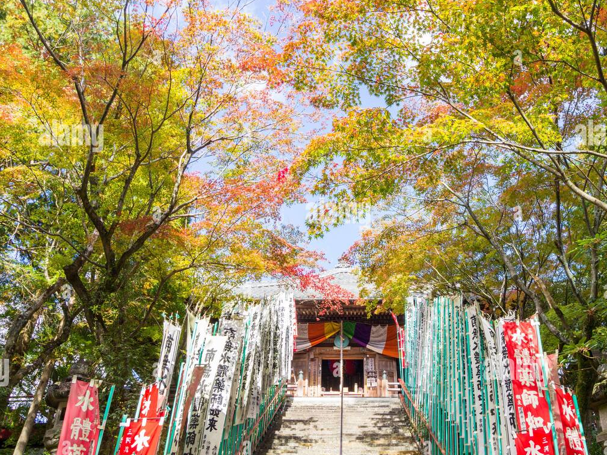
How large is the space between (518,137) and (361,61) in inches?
102

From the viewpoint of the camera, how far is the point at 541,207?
11.1 metres

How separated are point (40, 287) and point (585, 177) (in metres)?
12.2

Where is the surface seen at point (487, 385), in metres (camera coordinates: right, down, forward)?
(2.42, 2.08, 6.05)

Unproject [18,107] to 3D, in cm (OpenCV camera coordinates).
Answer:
(-544, -229, 966)

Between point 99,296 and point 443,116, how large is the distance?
6.74m

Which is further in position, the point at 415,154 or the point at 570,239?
the point at 570,239

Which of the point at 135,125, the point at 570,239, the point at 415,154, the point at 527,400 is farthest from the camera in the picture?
the point at 570,239

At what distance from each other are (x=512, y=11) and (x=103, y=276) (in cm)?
806

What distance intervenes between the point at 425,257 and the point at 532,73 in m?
6.28

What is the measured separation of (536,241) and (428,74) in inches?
267

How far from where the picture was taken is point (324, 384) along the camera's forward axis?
66.5 ft

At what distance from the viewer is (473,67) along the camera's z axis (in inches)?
258

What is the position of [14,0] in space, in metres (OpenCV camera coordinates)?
(-5.69, -4.47, 10.03)

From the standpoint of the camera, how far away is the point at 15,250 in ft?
44.5

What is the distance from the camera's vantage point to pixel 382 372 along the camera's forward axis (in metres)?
18.6

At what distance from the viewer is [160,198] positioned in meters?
10.9

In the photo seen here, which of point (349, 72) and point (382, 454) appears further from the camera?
point (382, 454)

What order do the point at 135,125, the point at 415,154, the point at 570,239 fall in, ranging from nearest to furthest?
1. the point at 415,154
2. the point at 135,125
3. the point at 570,239

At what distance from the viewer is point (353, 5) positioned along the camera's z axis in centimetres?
692

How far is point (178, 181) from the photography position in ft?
30.0

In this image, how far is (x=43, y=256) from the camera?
12942 mm

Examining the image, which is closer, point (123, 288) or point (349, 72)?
point (349, 72)
